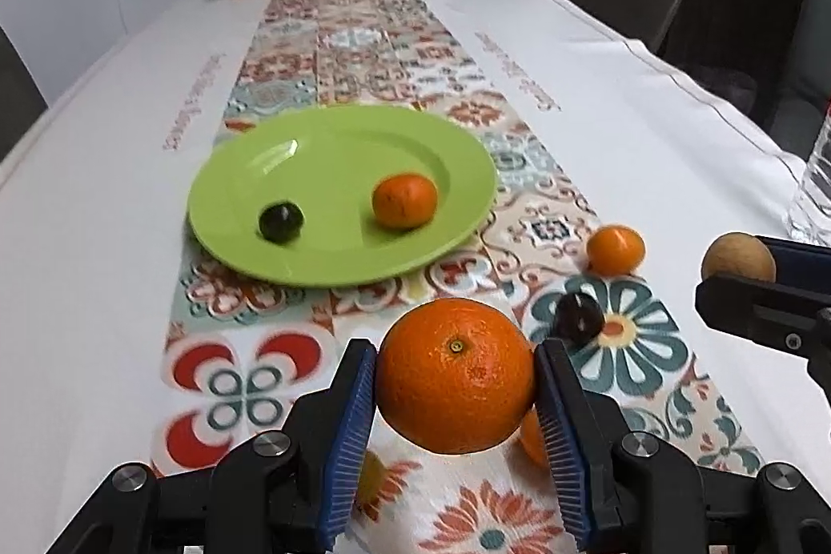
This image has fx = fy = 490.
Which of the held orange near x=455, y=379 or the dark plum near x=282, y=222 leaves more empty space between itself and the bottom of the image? the dark plum
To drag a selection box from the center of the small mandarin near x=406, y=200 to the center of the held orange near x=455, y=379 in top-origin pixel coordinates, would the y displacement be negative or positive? positive
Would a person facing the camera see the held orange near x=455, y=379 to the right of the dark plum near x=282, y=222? no
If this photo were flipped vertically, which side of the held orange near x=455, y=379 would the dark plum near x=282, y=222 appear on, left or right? left
